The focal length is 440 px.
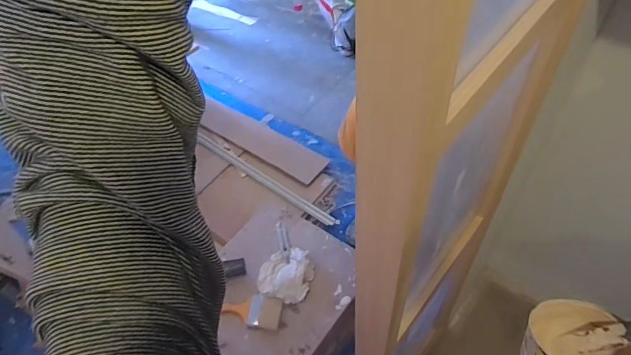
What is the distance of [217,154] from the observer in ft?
8.237

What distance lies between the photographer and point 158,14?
0.188 metres

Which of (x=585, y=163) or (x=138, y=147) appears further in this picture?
(x=585, y=163)

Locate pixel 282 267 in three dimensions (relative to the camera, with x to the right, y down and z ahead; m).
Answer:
(-0.111, 0.298, 1.445)

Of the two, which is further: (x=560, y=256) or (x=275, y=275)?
(x=560, y=256)

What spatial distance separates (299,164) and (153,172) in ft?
7.492

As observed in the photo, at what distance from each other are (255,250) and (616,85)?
1.488 metres

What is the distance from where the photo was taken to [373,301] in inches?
27.08

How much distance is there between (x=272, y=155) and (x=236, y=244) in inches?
42.95

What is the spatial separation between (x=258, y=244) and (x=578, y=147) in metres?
1.383

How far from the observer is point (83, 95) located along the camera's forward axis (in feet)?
0.620

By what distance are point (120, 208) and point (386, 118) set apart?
23.4cm

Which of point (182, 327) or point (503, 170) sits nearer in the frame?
point (182, 327)

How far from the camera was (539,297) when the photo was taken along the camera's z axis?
2012mm

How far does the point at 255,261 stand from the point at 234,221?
0.880m

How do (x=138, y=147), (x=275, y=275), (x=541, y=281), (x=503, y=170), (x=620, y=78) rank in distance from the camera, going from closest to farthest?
(x=138, y=147) → (x=503, y=170) → (x=275, y=275) → (x=620, y=78) → (x=541, y=281)

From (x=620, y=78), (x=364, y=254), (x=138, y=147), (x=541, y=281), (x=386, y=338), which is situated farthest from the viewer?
(x=541, y=281)

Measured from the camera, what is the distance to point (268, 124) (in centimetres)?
285.3

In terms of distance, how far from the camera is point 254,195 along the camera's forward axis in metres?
2.416

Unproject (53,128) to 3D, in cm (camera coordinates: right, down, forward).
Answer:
(-11.2, -2.1, 18.5)

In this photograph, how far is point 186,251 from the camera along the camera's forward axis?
243 mm

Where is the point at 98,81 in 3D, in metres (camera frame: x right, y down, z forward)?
(-0.095, -0.042, 0.190)

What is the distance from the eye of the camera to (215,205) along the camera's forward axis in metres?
2.351
